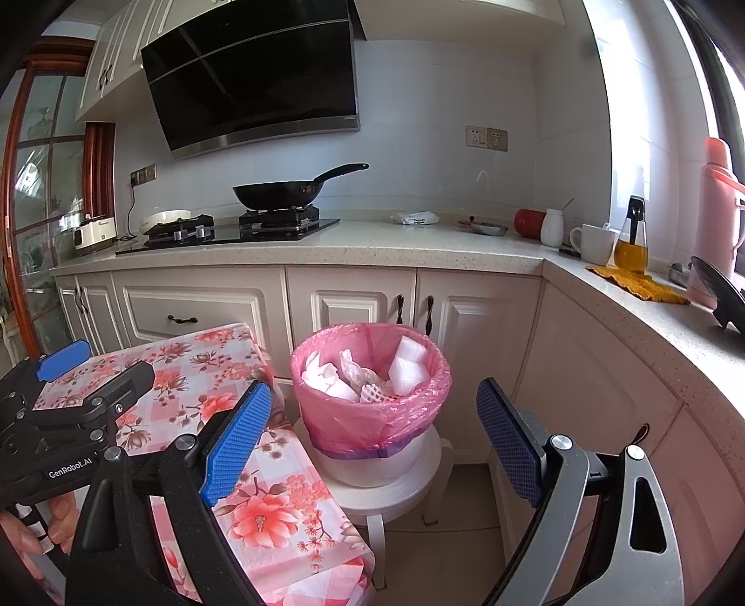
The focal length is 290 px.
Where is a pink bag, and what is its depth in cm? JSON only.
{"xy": [345, 430], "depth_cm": 33.9}
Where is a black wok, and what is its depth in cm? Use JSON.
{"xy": [285, 194], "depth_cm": 75.9}
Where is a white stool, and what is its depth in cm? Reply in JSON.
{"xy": [371, 508], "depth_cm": 39.2}
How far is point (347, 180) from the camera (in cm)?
106.0
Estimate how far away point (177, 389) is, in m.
0.425
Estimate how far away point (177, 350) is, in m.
0.543
